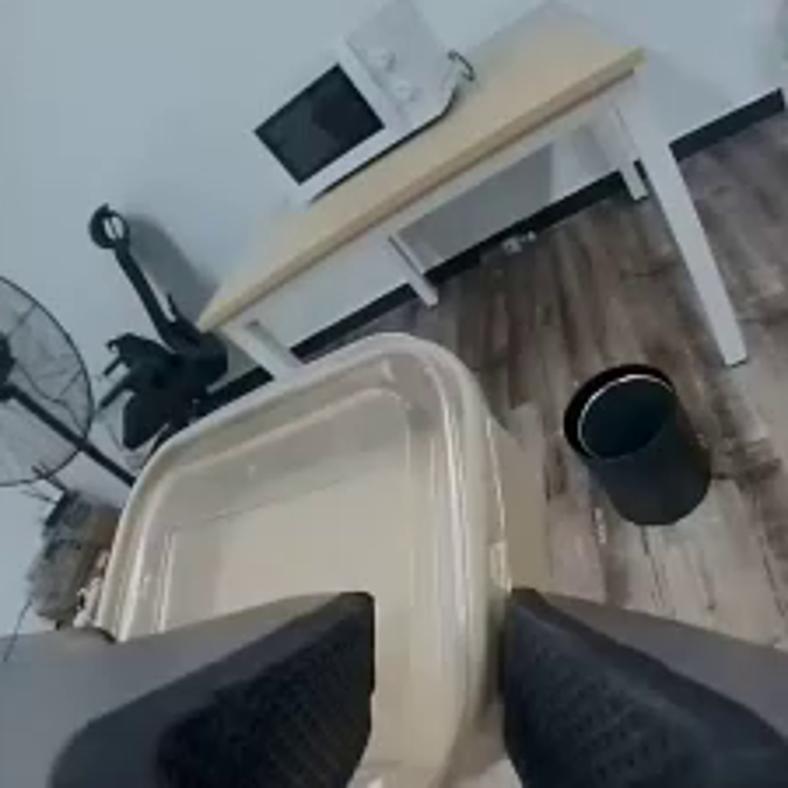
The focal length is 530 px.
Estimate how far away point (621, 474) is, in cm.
98.1
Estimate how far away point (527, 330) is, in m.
1.830
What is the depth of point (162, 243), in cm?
241.4
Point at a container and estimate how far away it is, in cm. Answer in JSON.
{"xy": [628, 429], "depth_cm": 116.5}
